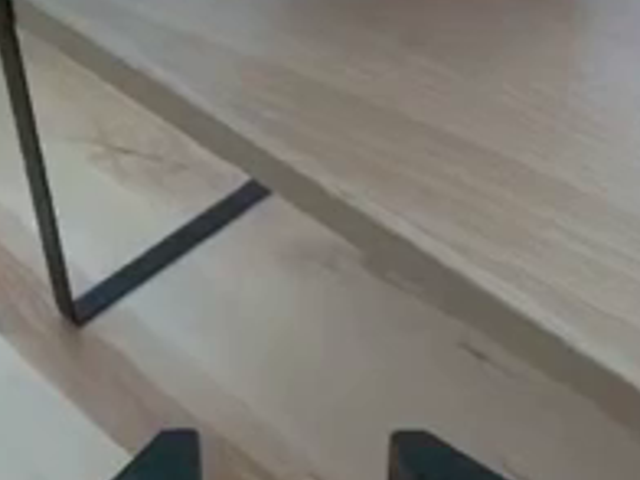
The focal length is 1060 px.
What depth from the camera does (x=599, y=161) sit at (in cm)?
24.7

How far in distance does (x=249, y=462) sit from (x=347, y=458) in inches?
1.30

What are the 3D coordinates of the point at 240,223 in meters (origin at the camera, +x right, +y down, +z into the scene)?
(-0.034, -0.007, 0.439)

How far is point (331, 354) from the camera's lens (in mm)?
392

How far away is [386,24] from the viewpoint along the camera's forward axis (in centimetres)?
28.3

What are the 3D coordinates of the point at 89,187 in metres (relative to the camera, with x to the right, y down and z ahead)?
(-0.100, -0.023, 0.452)

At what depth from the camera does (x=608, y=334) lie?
212 mm

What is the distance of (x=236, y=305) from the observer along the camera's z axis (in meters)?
0.41

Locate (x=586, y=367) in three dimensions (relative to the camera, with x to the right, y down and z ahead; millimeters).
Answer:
(50, 25, 210)

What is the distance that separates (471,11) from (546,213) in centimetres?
7.6

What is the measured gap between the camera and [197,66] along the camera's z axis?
0.883ft

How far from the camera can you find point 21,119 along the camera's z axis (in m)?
0.33

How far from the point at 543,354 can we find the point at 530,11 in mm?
109

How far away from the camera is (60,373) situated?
15.02 inches

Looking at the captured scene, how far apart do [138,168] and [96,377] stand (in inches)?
4.53

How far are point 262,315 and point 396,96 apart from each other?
161mm

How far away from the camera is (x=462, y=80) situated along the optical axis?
0.27 m
